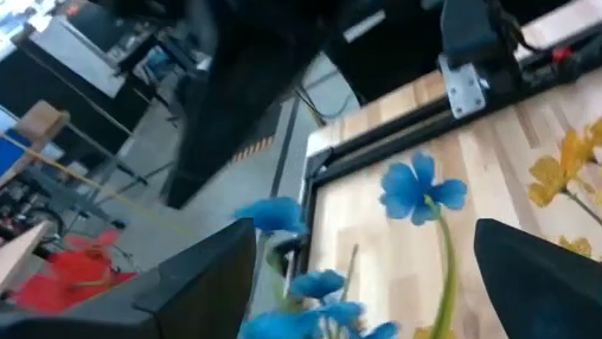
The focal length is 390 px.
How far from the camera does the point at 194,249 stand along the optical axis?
86 mm

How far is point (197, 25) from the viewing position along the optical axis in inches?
6.30

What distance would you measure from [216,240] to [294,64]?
0.09 m

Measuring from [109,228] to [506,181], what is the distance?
12.716ft

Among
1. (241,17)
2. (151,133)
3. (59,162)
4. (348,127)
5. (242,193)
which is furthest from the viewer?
(151,133)

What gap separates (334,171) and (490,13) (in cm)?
35.9

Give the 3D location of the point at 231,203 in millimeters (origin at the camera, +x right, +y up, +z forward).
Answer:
(-476, -235, 2727)

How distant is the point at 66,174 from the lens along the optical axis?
12.882 ft

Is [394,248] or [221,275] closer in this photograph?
[221,275]

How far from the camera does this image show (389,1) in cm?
80.1

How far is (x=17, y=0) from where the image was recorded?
14.178 feet

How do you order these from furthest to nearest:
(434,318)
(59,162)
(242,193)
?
(59,162) → (242,193) → (434,318)

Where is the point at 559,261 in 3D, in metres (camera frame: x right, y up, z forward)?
(0.052, -0.019, 0.073)

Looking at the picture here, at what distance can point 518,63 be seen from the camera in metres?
0.52

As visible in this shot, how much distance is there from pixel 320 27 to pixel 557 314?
0.13 m

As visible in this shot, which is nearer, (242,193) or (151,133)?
(242,193)

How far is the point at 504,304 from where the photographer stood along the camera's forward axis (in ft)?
0.29

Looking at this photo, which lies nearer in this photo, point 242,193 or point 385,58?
point 385,58

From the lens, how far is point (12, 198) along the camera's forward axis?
2.84 meters

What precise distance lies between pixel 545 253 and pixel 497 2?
487 mm

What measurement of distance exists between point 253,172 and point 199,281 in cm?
276.4

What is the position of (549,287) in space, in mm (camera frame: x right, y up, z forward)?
(49, -23, 72)

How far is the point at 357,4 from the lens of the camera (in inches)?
5.78
